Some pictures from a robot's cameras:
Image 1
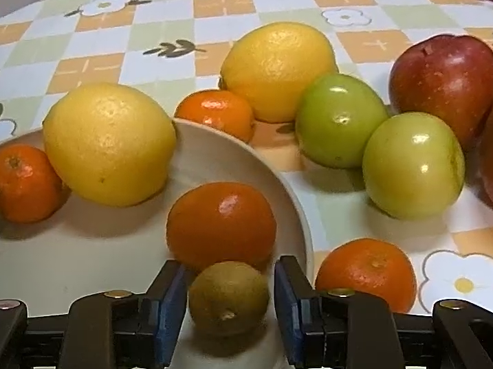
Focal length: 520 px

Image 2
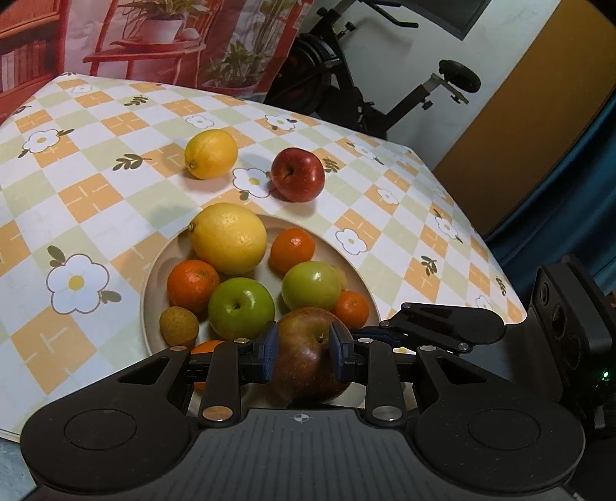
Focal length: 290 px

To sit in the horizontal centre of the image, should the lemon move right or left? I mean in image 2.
Right
